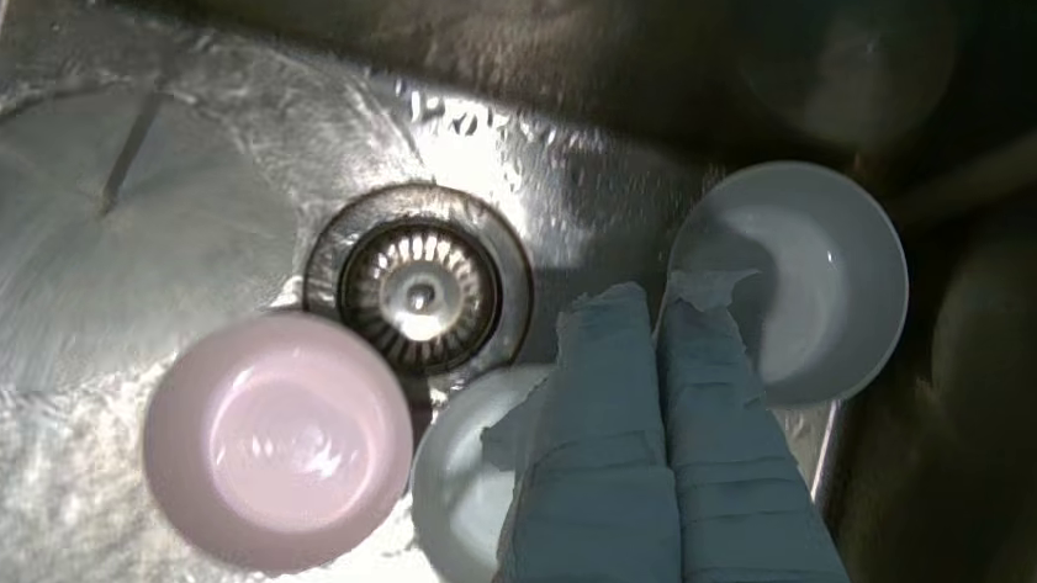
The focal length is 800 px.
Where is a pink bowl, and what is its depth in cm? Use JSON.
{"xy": [280, 443], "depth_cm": 40.5}
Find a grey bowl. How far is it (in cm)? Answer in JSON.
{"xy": [826, 274], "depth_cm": 42.9}
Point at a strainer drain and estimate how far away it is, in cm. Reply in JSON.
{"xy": [418, 281], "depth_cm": 42.2}
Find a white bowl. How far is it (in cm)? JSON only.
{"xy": [455, 497], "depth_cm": 41.1}
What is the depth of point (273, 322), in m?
0.398
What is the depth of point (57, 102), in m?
0.401
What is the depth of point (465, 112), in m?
0.421
